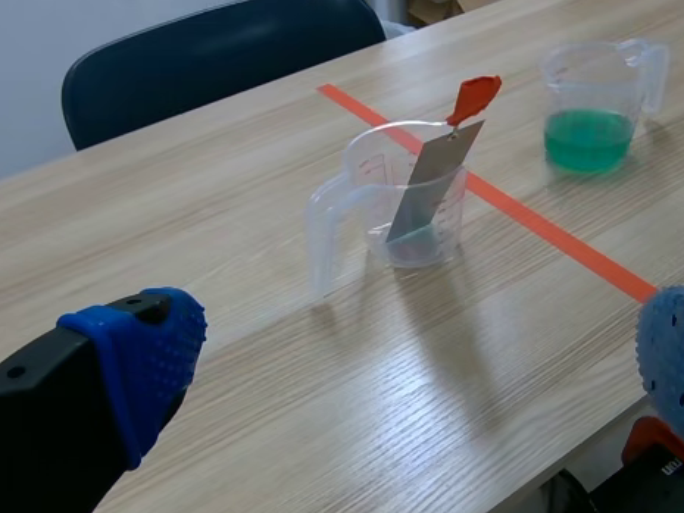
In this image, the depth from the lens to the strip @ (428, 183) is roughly 39 centimeters.
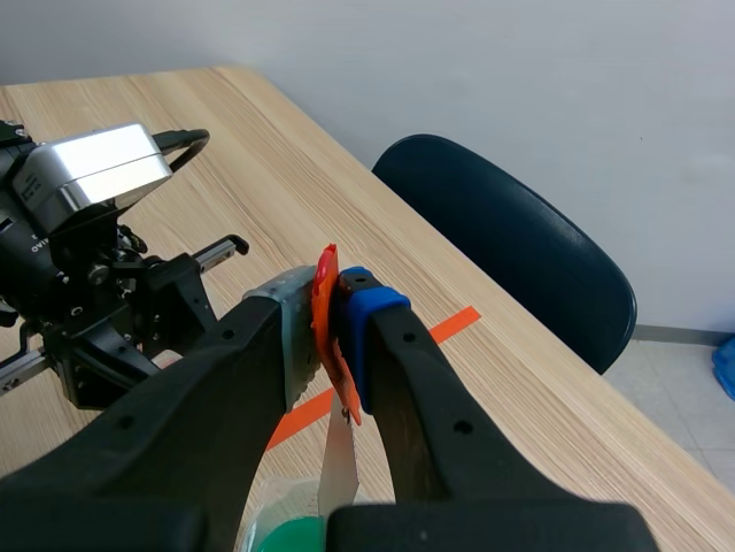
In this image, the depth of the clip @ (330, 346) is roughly 12 centimeters.
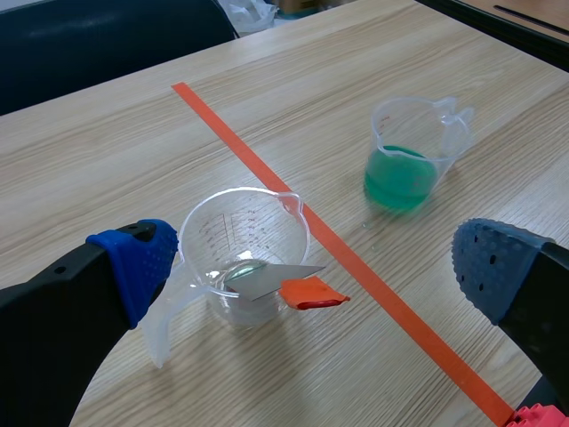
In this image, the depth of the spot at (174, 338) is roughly 29 centimeters.
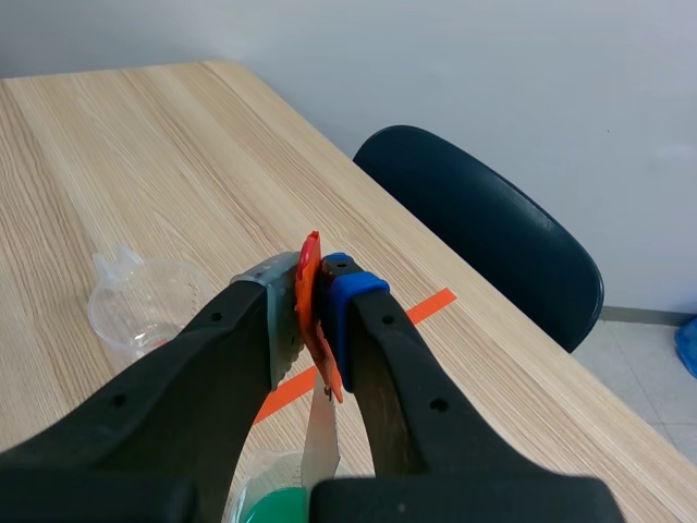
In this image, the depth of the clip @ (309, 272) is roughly 12 centimeters.
